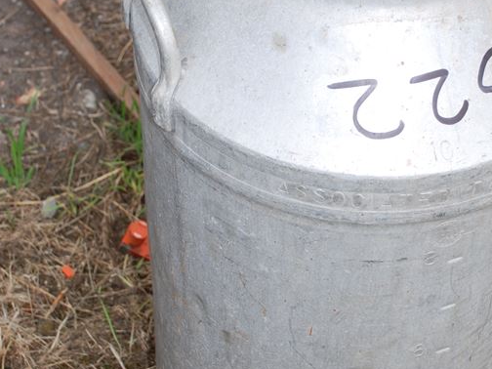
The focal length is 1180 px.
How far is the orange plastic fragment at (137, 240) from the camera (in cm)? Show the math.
Endpoints: (138, 219), (138, 258)
Physical span ≈ 9.7 cm
Apparent span = 258 - 219 = 39 px
Distance = focal length · physical span / apparent span = 1180 · 9.7 / 39 = 293.5 cm
